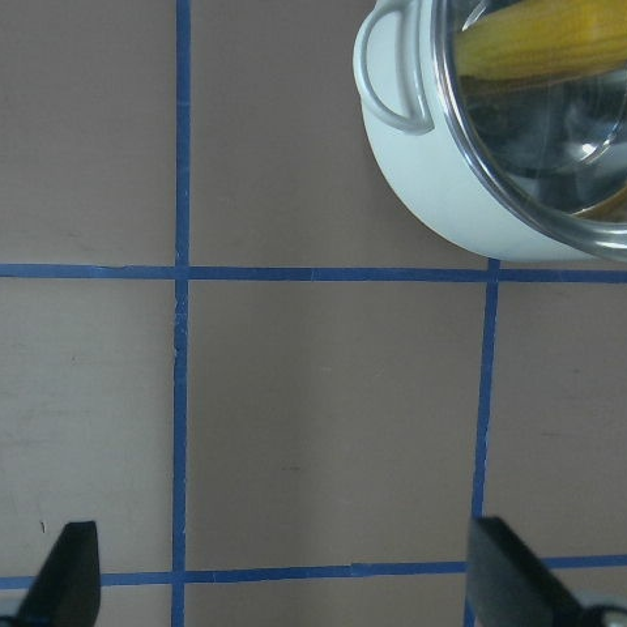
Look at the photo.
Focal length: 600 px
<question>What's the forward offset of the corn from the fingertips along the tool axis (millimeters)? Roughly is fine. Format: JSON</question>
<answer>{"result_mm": 226}</answer>
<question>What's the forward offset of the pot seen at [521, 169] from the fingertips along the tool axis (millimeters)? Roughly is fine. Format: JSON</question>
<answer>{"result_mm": 266}</answer>
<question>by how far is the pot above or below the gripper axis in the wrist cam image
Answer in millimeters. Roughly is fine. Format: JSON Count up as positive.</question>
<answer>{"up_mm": 130}</answer>
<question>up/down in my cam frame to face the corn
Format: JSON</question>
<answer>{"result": "up"}</answer>
